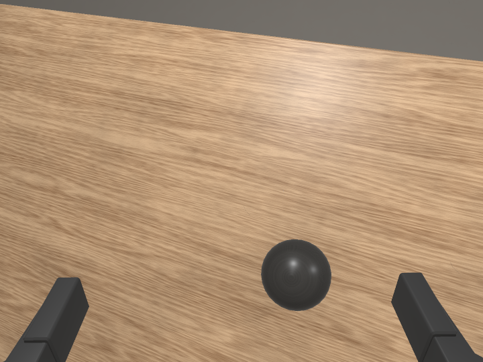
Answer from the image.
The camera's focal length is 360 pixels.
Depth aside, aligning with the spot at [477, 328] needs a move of 184 mm to the right and 155 mm down.
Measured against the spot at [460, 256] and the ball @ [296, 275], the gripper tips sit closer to the ball @ [296, 275].
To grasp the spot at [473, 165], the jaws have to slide right.
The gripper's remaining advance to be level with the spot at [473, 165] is 181 mm.
